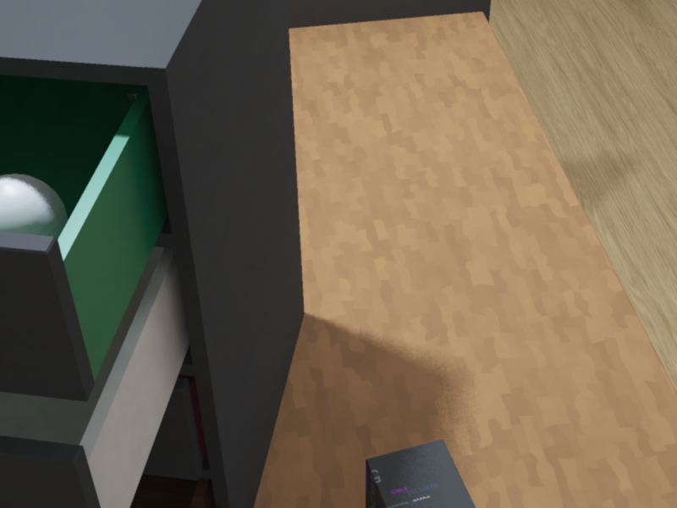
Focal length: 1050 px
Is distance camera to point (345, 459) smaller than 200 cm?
Yep.

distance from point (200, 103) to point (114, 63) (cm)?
7.7

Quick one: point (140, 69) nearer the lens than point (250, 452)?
Yep.

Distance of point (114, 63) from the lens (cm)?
55.5

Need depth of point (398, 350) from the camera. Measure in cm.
104.4

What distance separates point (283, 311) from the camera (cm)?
96.0

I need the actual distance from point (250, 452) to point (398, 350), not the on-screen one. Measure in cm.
22.8

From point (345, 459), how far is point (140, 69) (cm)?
49.5

